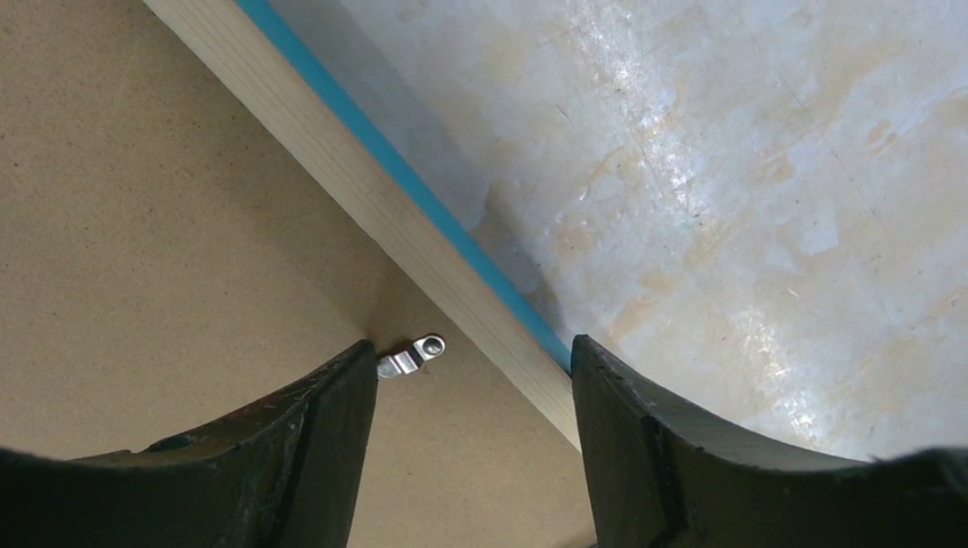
The distance from the gripper fingertips to the small metal clip at (401, 362) is what? Answer: about 2.3 cm
